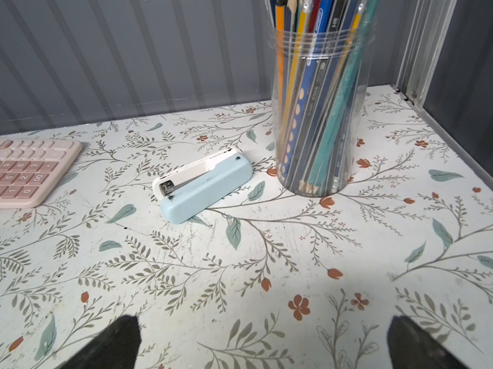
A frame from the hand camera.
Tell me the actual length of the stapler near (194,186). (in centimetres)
around 10.0 cm
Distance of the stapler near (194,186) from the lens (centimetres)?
around 26.0 cm
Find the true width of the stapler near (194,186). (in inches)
around 1.9 in
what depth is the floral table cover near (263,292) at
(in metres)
around 0.206 m
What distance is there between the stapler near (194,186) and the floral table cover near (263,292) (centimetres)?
around 11.9 cm
